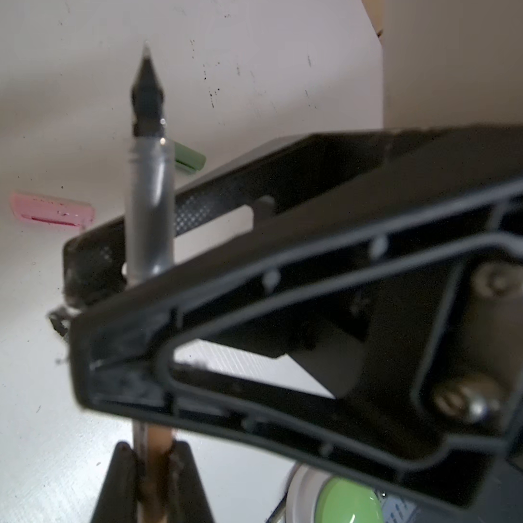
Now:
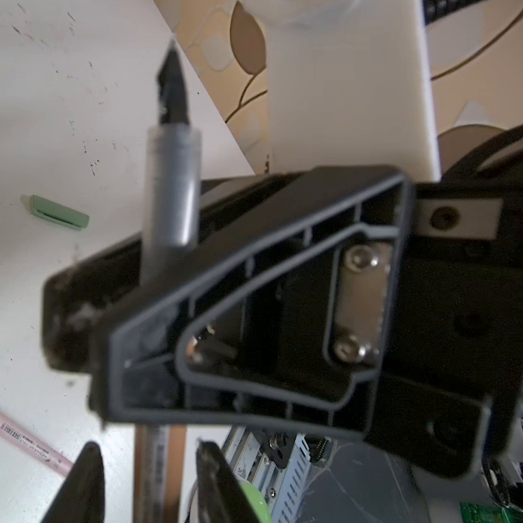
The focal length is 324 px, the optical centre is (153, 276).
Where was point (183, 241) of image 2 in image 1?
moved
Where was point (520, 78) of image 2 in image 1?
out of view
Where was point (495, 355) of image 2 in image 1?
moved
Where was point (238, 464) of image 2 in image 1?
hidden
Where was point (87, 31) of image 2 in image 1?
out of view
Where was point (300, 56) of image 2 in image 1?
out of view
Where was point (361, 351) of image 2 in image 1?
moved
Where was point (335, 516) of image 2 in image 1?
out of view
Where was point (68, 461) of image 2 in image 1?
hidden
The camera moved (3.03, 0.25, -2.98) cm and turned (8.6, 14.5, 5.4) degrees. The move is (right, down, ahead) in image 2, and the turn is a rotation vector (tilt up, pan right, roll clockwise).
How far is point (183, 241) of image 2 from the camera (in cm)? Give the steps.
In image 1: it moved, so can't triangulate
Depth ~ 6.5 cm
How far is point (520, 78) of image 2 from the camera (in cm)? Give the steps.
In image 1: out of view, so can't triangulate
Depth ~ 42.4 cm
